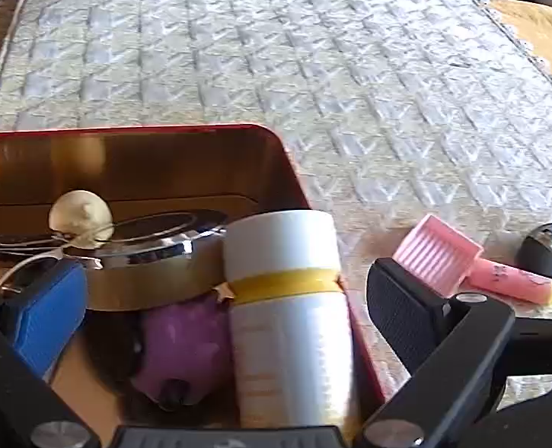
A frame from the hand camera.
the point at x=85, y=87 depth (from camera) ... 38.9cm
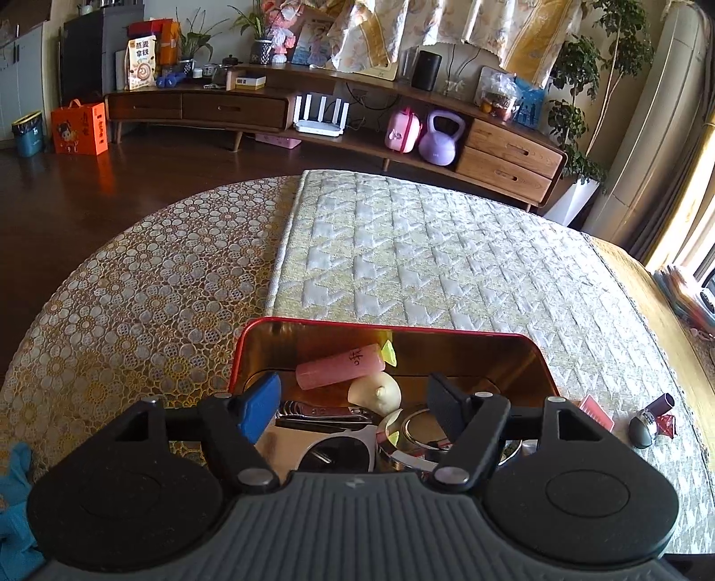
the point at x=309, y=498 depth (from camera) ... 5.4cm
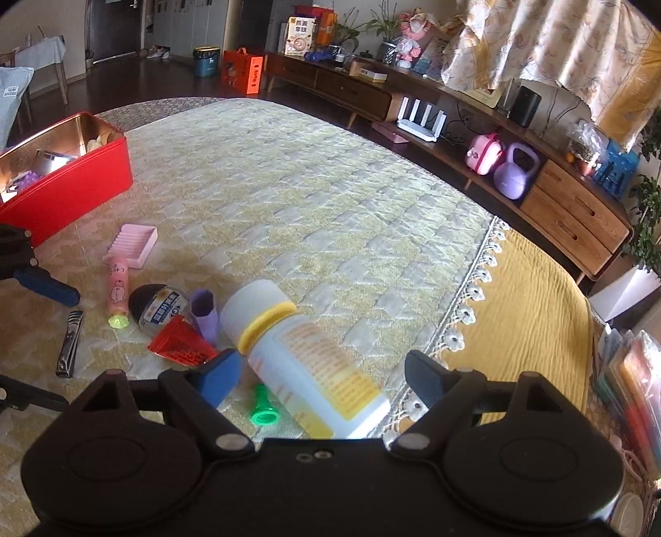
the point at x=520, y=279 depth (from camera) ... 31.1cm
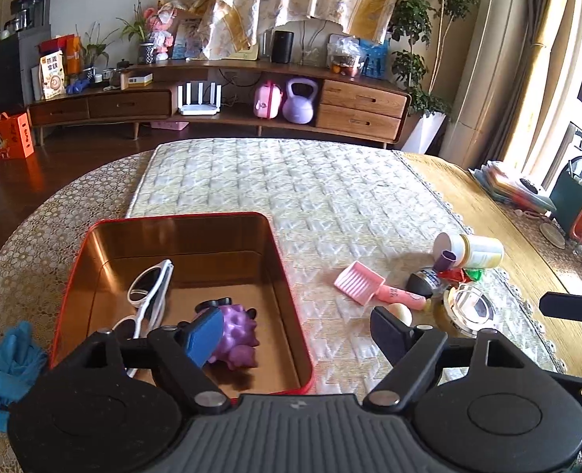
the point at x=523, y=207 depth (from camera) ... 56.0cm
